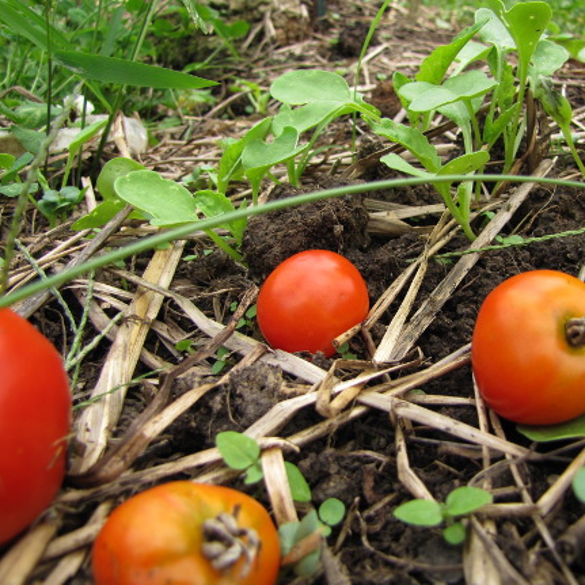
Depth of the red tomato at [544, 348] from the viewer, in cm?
about 16.3 cm

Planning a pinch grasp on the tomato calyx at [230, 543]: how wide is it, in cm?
about 1.1 cm

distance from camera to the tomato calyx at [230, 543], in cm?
about 14.2 cm

